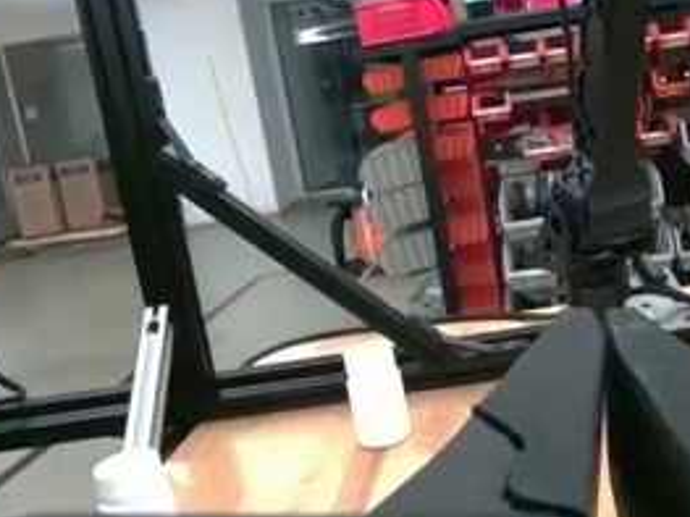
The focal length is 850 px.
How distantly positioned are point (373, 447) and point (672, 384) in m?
0.582

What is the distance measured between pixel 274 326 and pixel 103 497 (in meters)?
3.278

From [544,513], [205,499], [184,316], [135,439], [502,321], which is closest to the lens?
[544,513]

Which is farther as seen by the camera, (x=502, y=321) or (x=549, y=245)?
(x=502, y=321)

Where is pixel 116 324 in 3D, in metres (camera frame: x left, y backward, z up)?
(0.923, -3.826, -0.264)

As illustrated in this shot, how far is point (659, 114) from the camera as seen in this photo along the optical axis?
2151 millimetres

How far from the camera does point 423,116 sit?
8.808 ft

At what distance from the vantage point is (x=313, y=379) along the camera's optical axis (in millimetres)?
774

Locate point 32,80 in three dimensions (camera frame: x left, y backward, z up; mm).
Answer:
(1764, -5264, 1049)

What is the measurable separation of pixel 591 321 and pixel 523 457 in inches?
1.41

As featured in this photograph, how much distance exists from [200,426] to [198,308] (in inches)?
3.98

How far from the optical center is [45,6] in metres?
5.185

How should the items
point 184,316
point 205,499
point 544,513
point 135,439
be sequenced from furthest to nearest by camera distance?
point 184,316
point 135,439
point 205,499
point 544,513

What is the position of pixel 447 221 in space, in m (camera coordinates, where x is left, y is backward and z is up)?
(-0.343, -2.762, 0.122)

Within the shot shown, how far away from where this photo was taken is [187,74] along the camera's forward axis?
16.870 feet

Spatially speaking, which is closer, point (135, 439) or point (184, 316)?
point (135, 439)

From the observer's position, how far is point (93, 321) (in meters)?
3.979

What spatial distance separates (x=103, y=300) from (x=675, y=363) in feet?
14.237

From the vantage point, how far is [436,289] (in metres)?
2.907

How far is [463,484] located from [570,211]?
639 mm

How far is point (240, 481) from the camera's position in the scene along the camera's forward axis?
25.53 inches

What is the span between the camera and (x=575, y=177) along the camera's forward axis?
2.164 ft
